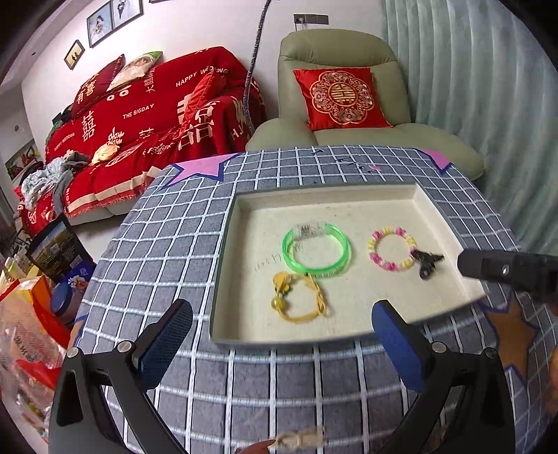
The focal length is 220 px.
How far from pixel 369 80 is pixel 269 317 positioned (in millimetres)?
1187

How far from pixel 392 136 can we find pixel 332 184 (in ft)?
2.34

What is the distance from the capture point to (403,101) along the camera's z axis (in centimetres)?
91.4

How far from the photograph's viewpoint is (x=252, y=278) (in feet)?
0.78

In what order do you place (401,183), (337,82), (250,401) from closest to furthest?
1. (250,401)
2. (401,183)
3. (337,82)

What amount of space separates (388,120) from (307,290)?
43.88 inches

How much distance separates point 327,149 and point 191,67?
1.32m

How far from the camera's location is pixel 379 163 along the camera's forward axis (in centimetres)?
40.3

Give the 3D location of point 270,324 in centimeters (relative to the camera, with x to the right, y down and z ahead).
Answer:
(-1.0, 8.3, 19.9)

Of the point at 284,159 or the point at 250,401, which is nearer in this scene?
the point at 250,401

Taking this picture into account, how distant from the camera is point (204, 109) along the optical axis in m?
0.72

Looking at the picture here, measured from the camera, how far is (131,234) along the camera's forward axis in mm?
318

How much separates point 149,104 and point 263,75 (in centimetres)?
86.1

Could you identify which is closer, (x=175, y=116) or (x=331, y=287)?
(x=331, y=287)

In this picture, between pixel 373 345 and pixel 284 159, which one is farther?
pixel 284 159

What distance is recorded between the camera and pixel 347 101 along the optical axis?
2.708 ft

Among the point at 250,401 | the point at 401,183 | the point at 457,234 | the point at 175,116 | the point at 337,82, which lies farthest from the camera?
the point at 175,116

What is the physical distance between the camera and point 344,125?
0.86 metres

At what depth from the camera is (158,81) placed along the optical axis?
1.04 meters

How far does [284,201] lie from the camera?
314mm

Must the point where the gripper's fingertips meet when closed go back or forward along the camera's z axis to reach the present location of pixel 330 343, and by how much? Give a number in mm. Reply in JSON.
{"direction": "forward", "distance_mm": 47}

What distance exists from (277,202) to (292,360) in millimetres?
217

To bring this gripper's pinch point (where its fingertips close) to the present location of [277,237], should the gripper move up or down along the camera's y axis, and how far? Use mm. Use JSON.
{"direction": "up", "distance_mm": 37}

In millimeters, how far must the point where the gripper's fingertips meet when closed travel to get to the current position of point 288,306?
86

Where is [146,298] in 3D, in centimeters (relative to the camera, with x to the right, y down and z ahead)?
(-17.3, 7.5, 22.9)

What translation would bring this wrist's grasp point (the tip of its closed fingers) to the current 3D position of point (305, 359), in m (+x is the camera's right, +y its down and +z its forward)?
(0.022, 0.074, 0.043)

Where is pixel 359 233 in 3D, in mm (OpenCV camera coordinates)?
(101, -7, 269)
